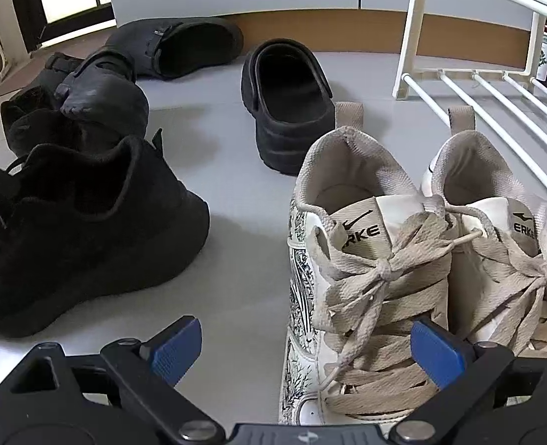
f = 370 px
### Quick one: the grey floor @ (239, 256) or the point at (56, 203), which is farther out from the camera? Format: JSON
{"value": "grey floor @ (239, 256)"}

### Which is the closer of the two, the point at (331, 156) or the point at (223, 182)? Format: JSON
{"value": "point at (331, 156)"}

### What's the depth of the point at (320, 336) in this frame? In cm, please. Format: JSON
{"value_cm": 18.7}

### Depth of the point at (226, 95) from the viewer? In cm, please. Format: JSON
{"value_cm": 56.1}

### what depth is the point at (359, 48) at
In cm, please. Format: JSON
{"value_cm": 64.6}

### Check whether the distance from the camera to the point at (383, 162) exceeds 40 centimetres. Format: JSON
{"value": false}

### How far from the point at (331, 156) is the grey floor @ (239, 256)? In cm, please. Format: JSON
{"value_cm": 12.5}

